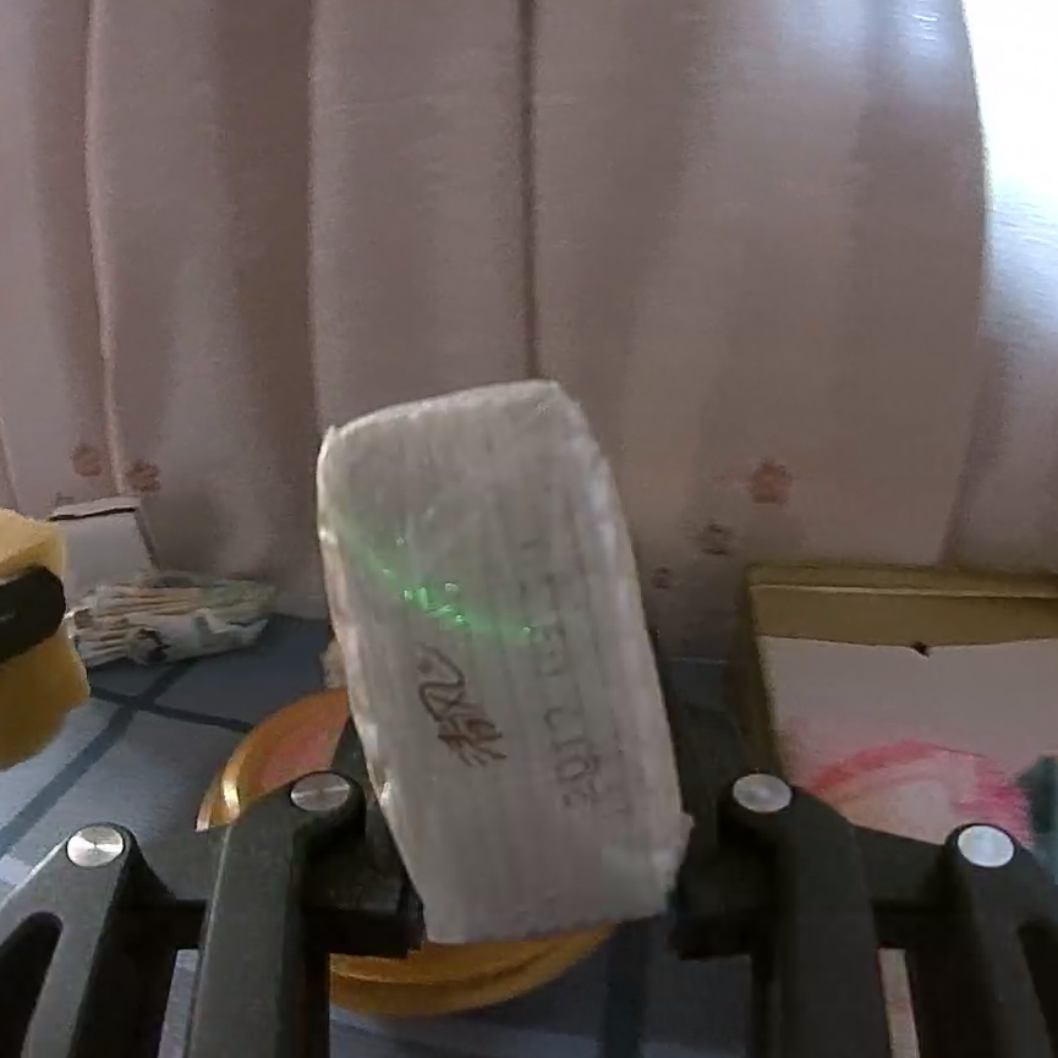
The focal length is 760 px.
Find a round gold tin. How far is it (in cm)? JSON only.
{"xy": [450, 971], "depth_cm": 13.6}
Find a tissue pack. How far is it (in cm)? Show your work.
Pixel: (510, 690)
Edges: (349, 697), (648, 635)
Size in the image = sqrt((648 - 349)^2 + (697 - 635)^2) = 305 px
Real size ≈ 2.6 cm
Depth = focal length * real size / size in the image = 760 * 2.6 / 305 = 6.5 cm
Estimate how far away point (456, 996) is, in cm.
13.5
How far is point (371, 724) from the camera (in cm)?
6.1
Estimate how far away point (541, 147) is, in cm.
29.4
